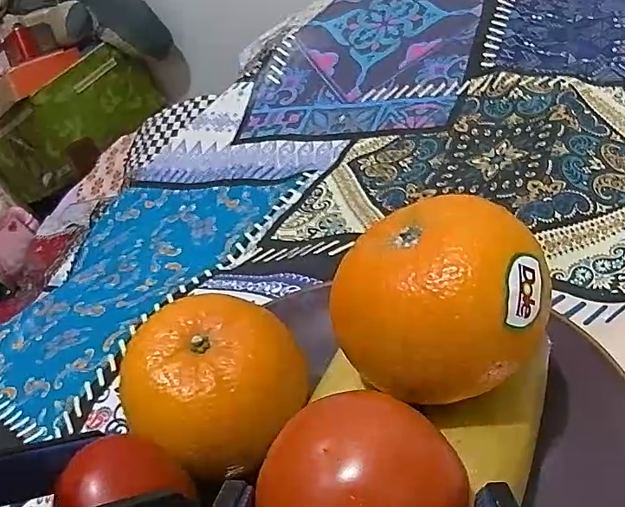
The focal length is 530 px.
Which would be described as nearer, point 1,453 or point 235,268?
point 1,453

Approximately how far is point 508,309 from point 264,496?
7.3 cm

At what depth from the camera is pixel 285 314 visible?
0.230 meters

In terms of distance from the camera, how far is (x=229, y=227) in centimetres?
37.4

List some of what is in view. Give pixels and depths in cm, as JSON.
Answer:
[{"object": "bananas", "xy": [498, 427], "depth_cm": 13.9}, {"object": "orange-red tomato", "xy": [361, 490], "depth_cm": 9.6}, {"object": "dark brown plate", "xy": [602, 452], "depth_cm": 14.3}, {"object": "oranges", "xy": [215, 381], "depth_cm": 16.2}]

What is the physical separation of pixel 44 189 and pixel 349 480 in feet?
5.355

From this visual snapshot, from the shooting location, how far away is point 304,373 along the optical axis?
0.178m

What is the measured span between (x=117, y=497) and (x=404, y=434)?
0.272ft

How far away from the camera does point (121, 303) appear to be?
0.325m

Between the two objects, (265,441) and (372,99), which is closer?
(265,441)

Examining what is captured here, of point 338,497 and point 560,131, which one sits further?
point 560,131

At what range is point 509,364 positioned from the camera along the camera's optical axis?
0.130 m

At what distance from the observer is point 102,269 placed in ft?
1.243

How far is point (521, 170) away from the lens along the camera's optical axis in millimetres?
279

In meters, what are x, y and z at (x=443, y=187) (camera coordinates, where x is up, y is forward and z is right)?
(0.040, 0.307, 0.075)

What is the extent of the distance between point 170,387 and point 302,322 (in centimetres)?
7.5

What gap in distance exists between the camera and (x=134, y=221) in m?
0.479

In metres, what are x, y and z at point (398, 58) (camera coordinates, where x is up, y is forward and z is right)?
(0.164, 0.421, 0.066)
